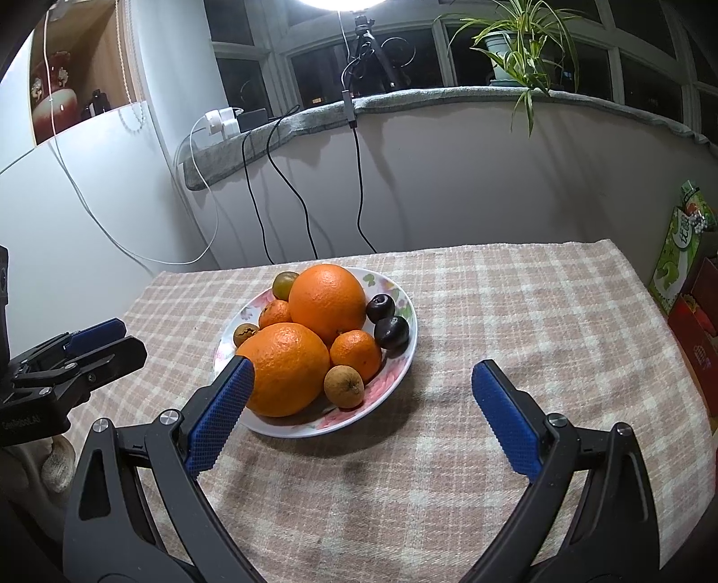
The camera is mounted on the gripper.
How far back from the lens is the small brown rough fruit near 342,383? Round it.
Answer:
16 cm
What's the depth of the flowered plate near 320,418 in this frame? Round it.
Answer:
17 cm
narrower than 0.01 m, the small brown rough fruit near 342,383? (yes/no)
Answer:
no
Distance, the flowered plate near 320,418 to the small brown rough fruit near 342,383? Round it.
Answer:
3 cm
